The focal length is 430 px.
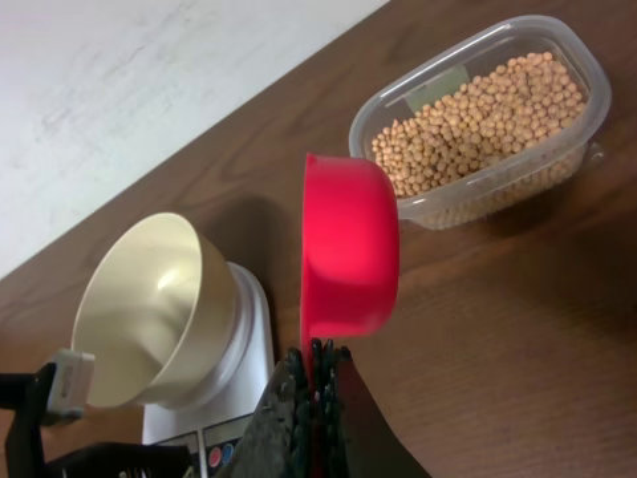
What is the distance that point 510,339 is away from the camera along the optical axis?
0.924 ft

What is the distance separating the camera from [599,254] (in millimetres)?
274

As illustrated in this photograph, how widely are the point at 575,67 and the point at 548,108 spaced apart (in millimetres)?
28

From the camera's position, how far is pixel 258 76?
54.7cm

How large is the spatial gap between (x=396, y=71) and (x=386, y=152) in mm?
155

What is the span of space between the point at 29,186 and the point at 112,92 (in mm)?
232

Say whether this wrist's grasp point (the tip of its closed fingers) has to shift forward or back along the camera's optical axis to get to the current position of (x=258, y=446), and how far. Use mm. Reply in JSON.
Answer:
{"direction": "back", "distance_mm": 29}

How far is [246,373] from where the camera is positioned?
0.357 m

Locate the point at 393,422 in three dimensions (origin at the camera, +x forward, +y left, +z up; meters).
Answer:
(0.300, -0.052, -0.127)

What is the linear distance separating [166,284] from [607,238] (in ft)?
1.215

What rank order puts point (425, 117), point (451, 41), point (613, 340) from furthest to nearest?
point (451, 41) → point (425, 117) → point (613, 340)

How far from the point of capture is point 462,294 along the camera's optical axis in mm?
311

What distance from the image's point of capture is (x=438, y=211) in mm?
280

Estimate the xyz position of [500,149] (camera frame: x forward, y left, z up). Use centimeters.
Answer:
(28.4, -11.9, 5.8)

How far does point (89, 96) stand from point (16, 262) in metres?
0.428

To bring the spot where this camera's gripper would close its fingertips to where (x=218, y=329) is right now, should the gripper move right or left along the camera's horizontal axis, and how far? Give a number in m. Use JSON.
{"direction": "left", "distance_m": 0.075}

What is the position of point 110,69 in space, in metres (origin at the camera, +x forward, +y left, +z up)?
(0.508, 0.252, 0.205)

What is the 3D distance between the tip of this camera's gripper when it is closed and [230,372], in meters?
0.285

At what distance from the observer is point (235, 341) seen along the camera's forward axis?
14.03 inches

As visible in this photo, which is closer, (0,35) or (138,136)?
(0,35)

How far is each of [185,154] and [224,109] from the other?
9.2 centimetres

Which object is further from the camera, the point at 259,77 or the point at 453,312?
the point at 259,77

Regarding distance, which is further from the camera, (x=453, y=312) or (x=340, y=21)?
(x=340, y=21)

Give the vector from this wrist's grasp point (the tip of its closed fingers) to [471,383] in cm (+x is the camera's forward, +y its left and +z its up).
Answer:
(18.9, -10.3, -5.9)

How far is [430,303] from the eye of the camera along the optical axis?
1.053 ft

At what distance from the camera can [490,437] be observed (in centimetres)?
26.5

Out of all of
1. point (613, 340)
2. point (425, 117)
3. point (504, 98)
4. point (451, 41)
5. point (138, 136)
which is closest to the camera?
point (613, 340)
